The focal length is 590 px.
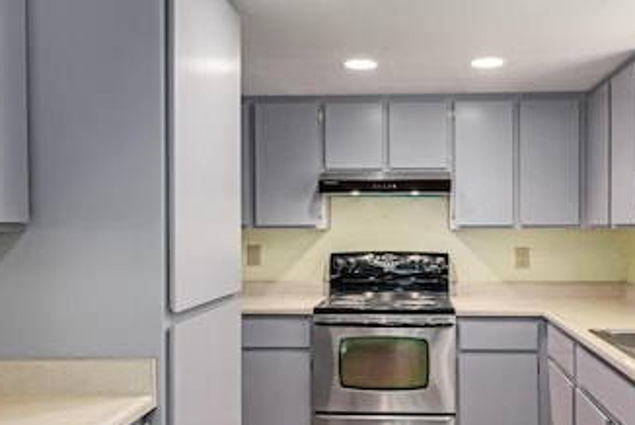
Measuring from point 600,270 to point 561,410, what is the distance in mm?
1222

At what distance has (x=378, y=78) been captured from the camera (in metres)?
3.11

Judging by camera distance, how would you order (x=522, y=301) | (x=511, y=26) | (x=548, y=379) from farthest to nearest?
(x=522, y=301)
(x=548, y=379)
(x=511, y=26)

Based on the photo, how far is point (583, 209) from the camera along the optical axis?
3246 mm

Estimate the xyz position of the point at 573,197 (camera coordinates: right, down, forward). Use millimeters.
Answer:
(1478, -83, 3277)

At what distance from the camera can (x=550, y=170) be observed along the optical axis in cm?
330

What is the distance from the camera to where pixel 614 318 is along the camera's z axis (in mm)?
2643

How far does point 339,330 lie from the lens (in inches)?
122

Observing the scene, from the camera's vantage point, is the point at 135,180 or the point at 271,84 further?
the point at 271,84

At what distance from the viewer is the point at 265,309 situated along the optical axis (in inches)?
127

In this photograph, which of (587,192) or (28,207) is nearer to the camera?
(28,207)

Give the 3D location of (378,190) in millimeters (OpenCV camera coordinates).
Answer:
(361, -125, 3368)

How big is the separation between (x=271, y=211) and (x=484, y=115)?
1.36 metres

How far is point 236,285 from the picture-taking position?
2090 mm

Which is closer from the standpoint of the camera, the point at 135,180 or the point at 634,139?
the point at 135,180

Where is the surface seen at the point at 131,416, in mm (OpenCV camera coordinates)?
(-423, 472, 1409)

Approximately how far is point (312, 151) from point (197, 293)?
1.89 metres

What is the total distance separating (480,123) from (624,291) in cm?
135

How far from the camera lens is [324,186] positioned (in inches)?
135

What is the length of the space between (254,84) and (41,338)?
204 centimetres

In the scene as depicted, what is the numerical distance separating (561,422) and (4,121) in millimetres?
2490

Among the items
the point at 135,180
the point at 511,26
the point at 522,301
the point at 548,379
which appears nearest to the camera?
the point at 135,180

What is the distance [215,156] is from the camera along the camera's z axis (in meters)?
1.88
